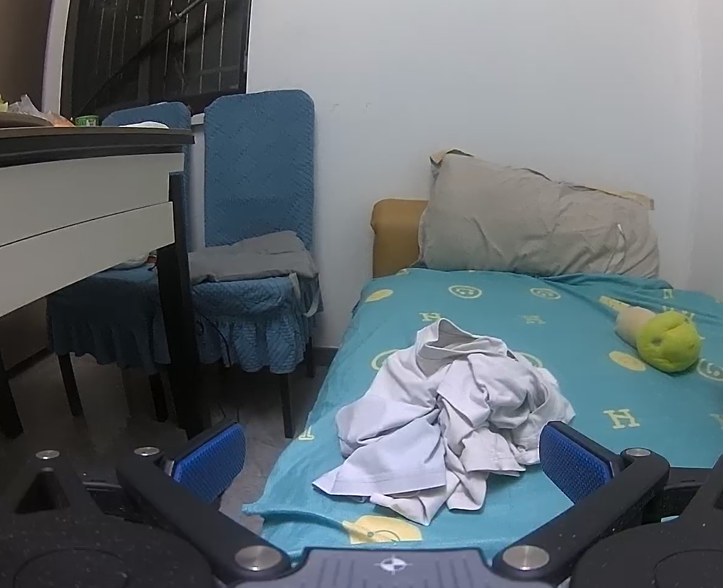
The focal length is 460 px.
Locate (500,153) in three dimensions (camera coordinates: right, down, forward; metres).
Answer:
(0.424, -0.437, 1.320)

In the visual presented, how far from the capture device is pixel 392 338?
806 mm

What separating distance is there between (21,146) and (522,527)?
64.5 cm

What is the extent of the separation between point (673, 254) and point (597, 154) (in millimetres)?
449

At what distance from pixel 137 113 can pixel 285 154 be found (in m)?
0.583

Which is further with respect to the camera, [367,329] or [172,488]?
[367,329]

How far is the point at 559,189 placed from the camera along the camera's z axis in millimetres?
1196

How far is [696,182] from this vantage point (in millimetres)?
1237

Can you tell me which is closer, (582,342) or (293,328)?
(582,342)

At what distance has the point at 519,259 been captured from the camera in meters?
1.168

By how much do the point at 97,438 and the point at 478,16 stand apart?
1.719 m

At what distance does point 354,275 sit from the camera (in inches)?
58.61

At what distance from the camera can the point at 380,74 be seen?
4.298 ft

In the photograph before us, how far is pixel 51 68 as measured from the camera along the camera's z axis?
4.827ft

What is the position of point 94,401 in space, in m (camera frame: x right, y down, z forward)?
(-0.907, 0.346, 1.320)

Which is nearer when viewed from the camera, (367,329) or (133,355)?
(367,329)

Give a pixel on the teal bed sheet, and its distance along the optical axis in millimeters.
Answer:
[573, 330], 838 millimeters

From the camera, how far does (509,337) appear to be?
31.47 inches
